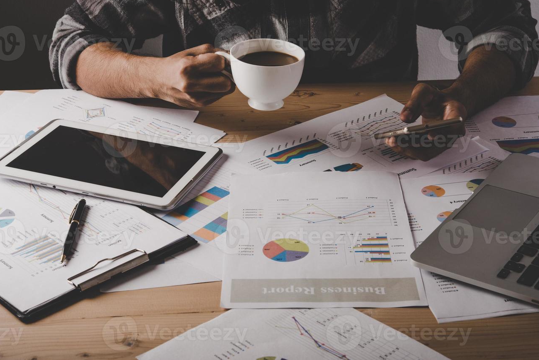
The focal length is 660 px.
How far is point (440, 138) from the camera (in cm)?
87.6
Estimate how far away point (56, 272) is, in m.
0.68
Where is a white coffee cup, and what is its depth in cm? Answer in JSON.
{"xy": [264, 76], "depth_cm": 86.8}
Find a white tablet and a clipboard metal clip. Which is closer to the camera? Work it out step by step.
White tablet: at (108, 164), depth ≈ 82.3 cm
Clipboard metal clip: at (109, 271), depth ≈ 67.7 cm
Depths: 67.7 < 82.3
Answer: clipboard metal clip
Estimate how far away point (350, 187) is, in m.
0.80
